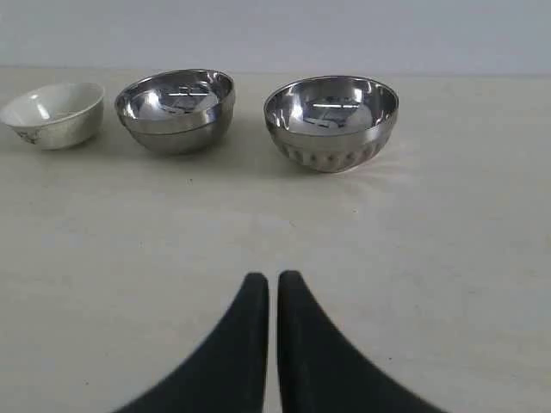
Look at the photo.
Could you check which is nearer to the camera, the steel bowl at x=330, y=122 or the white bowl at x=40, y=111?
It's the steel bowl.
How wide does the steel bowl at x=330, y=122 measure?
That'd be about 12.5 centimetres.
